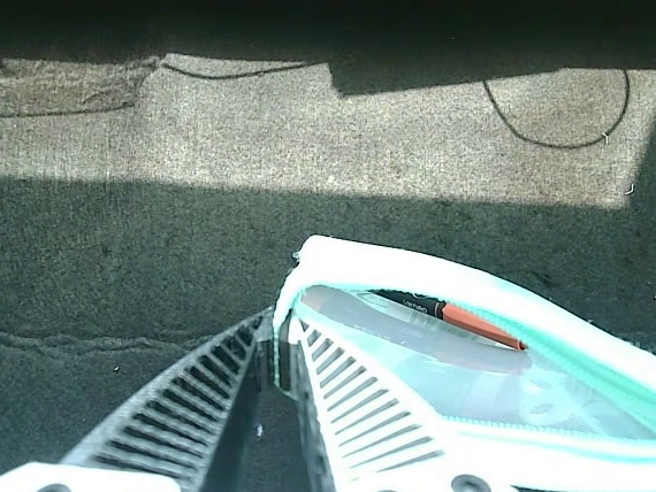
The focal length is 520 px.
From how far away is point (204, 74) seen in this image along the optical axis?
25.1 cm

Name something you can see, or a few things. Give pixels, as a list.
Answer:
- black cable (556, 146)

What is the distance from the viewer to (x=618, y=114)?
0.777 ft

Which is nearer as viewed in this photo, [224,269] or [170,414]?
[170,414]

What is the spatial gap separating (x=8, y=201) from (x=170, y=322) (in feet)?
0.327

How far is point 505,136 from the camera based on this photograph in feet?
0.779

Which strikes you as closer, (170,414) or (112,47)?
(170,414)

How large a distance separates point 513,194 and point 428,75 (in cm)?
6.9

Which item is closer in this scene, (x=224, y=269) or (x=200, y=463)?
(x=200, y=463)

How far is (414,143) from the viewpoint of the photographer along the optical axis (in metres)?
0.238

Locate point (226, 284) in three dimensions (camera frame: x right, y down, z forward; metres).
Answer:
(-0.048, 0.018, 0.244)

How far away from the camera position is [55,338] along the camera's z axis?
0.246 meters

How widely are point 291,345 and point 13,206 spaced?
0.190 meters

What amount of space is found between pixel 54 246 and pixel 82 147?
4.9 cm

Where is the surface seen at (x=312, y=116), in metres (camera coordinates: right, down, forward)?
(-0.007, -0.060, 0.242)

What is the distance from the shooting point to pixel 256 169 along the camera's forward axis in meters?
0.242

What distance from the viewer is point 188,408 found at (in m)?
0.099

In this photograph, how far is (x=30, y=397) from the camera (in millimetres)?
243
